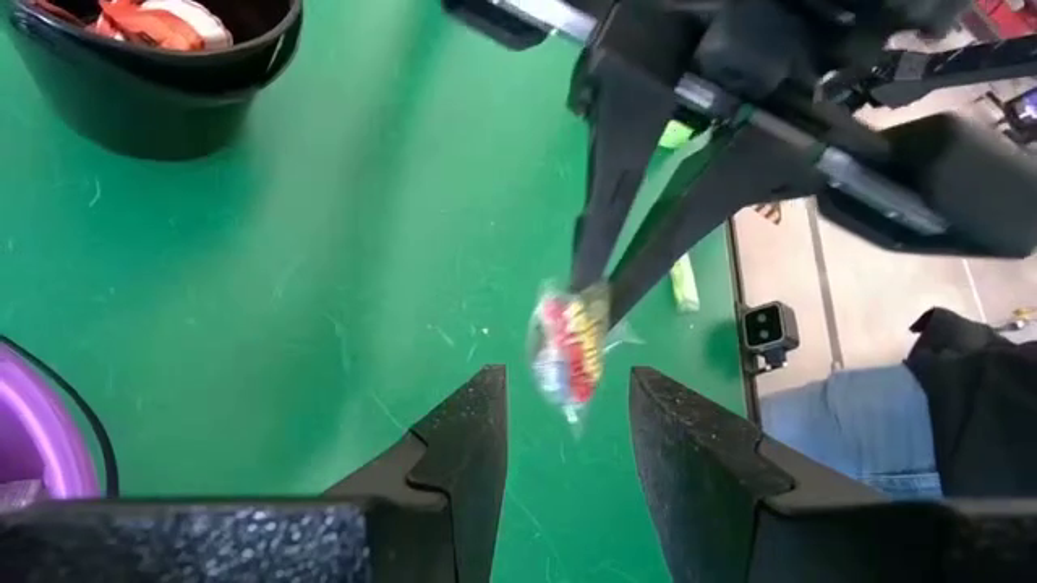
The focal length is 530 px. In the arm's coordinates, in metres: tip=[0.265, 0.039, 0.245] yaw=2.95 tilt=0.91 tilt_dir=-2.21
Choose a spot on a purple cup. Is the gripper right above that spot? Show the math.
Purple cup: pixel (44, 454)
Where the gripper would land: (336, 489)
Gap right in the image ≈ -0.109 m
Gap up in the image ≈ -0.006 m (measured in the arm's xy plane; from this camera angle, the point appears above the landing spot)
Image right, in the arm's axes = (cos(yaw), sin(yaw)) = (cos(2.95), sin(2.95)) = (-0.982, 0.190)
Image up, in the arm's axes = (-sin(yaw), cos(yaw)) = (-0.190, -0.982)
Move = gap right · image right + gap up · image up = -0.109 · (-0.982, 0.190) + (-0.006) · (-0.190, -0.982) = (0.108, -0.015) m
Goal = tip + move = (0.265, 0.039) + (0.108, -0.015) = (0.373, 0.024) m
Distance to move = √(0.108² + (-0.015)²) = 0.109 m
Lined up (within 0.02 m)? 0.109 ≥ 0.02, so no
